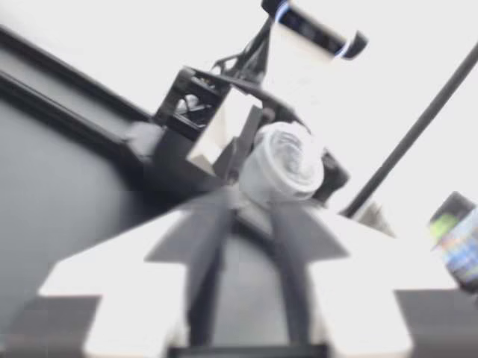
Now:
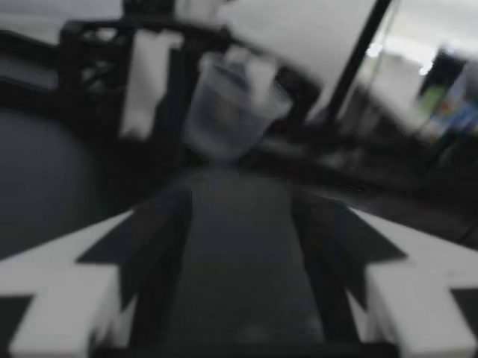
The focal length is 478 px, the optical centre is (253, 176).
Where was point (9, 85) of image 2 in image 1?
[67, 123]
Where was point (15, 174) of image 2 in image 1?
[55, 200]
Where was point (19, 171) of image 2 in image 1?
[58, 199]
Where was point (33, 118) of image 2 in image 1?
[80, 157]
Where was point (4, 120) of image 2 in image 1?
[56, 151]
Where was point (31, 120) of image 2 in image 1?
[78, 157]
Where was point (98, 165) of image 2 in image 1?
[125, 213]
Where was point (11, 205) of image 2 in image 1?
[46, 227]
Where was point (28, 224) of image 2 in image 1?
[56, 248]
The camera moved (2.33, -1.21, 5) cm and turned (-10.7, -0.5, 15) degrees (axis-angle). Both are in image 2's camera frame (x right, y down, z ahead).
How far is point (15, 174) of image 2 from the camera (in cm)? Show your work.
Same point in image 1: (55, 200)
Lens distortion: small
Without the rotation = (55, 200) rotated by (10.7, 0.5, -15) degrees = (61, 161)
Disparity in x = 61 - 15 = 46 px
Pixels from centre = 61 - 253 = -192 px
Depth = (focal length * move right - pixels from centre * move ahead) / disparity = (478 * 2.33 - (-192) * 5) / 46 = (1113.74 - (-960)) / 46 = 2073.74 / 46 = 45.1 cm
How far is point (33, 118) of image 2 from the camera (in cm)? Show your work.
Same point in image 1: (80, 157)
Lens distortion: small
Without the rotation = (80, 157) rotated by (10.7, 0.5, -15) degrees = (71, 113)
Disparity in x = 71 - 33 = 38 px
Pixels from centre = 71 - 253 = -182 px
Depth = (focal length * move right - pixels from centre * move ahead) / disparity = (478 * 2.33 - (-182) * 5) / 38 = (1113.74 - (-910)) / 38 = 2023.74 / 38 = 53.3 cm
